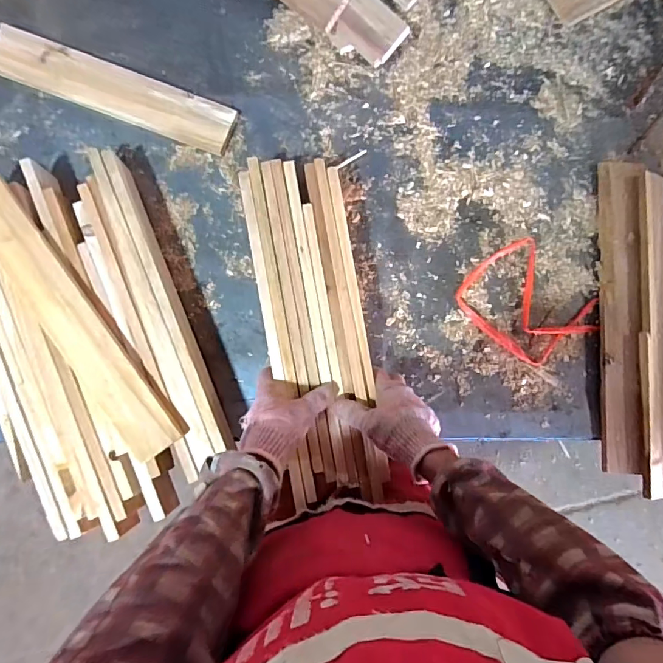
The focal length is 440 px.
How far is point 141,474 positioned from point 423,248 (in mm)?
494

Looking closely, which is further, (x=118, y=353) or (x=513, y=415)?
(x=513, y=415)

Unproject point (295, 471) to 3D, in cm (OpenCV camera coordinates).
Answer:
(-4.3, 17.6, 55.3)

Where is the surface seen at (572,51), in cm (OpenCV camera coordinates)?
(39.6, -45.8, 69.7)

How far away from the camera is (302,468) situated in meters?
0.553

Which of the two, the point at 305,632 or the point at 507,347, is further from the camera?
the point at 507,347

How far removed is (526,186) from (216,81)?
1.646ft

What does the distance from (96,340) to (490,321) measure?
0.540 meters

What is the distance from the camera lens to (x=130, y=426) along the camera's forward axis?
56.1cm

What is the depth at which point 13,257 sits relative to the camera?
580mm

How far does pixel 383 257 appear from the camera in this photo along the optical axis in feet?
2.153

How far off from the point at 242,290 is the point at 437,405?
0.334 m

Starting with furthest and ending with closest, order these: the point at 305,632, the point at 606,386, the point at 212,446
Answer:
the point at 606,386, the point at 212,446, the point at 305,632

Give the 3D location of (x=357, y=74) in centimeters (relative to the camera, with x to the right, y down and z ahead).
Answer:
(4.2, -39.6, 68.2)

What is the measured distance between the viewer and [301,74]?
683mm

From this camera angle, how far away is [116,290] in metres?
0.594

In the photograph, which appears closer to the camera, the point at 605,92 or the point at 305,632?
the point at 305,632

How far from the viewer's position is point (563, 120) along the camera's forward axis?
2.235ft

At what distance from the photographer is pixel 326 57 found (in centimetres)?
68.5

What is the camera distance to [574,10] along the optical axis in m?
0.696

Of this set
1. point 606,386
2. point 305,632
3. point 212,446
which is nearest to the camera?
point 305,632

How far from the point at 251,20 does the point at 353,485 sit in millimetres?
703

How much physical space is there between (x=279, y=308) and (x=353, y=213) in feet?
0.653
